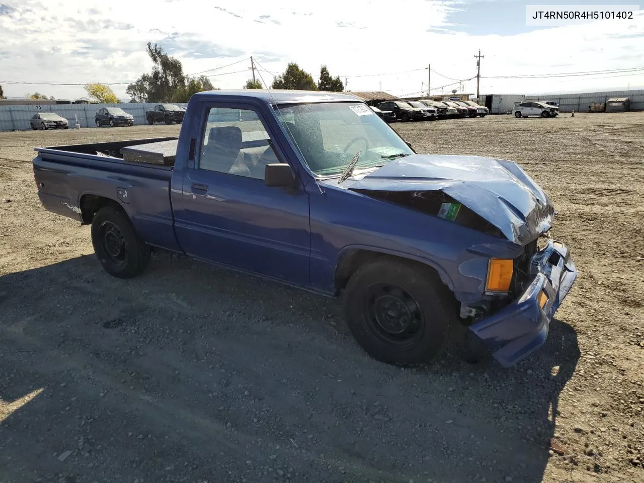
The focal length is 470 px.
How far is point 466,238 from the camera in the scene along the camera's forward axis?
292 cm

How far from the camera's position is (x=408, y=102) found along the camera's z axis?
35.8m

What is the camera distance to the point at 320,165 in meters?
3.66

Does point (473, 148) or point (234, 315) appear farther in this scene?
point (473, 148)

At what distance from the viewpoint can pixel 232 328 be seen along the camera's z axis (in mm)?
4082

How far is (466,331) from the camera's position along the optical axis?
130 inches

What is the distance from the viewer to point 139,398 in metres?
3.19

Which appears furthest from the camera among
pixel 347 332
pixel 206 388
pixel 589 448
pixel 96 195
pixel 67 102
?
pixel 67 102

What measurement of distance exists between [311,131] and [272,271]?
1208 mm

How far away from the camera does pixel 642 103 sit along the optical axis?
4756 cm

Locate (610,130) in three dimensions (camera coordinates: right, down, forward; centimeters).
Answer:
(1356, -524, 2186)

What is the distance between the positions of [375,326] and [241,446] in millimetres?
1254

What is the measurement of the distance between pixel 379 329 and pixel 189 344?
1.58 meters

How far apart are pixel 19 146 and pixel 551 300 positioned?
23.1 m

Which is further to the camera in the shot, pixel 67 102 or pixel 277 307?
pixel 67 102

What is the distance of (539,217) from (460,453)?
1.78 metres

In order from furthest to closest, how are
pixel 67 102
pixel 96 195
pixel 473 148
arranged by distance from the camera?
pixel 67 102
pixel 473 148
pixel 96 195

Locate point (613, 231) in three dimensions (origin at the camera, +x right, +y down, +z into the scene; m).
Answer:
(3.95, -0.14, 6.30)

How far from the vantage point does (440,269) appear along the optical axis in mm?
2980

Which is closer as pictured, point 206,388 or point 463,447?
point 463,447

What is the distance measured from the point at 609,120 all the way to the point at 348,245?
33.6 m

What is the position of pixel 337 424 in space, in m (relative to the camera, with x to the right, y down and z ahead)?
(0.10, 1.15, 2.92)

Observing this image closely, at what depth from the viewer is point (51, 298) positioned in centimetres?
475
